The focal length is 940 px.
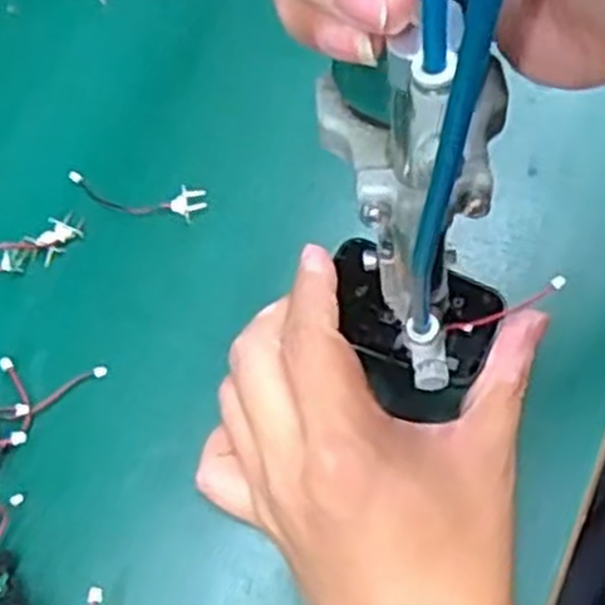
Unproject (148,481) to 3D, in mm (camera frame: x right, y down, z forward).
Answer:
(-64, 74, 386)

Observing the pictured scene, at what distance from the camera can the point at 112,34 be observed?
0.437 metres

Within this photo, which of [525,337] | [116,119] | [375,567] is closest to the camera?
[375,567]

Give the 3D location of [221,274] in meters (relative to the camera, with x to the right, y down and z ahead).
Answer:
(-0.036, -0.012, 0.410)

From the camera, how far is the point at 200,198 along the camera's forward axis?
1.363 ft

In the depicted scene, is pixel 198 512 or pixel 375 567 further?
pixel 198 512

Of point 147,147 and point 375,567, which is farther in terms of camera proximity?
point 147,147

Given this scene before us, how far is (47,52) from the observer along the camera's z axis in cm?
44.1

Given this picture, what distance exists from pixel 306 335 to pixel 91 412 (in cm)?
11.3

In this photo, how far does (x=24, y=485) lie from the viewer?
0.379m

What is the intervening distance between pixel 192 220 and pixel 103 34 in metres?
0.103

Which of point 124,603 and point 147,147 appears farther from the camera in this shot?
point 147,147

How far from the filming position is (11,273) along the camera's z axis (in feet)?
1.332

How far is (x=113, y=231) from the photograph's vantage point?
0.414 metres

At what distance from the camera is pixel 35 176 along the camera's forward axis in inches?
16.61

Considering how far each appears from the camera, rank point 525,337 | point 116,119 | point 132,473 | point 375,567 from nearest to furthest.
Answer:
point 375,567 → point 525,337 → point 132,473 → point 116,119

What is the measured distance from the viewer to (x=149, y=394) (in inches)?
15.59

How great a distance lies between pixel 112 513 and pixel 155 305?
9.0 centimetres

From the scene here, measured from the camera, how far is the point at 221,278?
0.410 m

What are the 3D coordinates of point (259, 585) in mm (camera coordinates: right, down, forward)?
(-17, 113, 372)

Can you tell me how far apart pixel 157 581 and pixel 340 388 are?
12.3 centimetres

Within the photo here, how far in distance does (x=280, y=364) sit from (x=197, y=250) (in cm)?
9.5
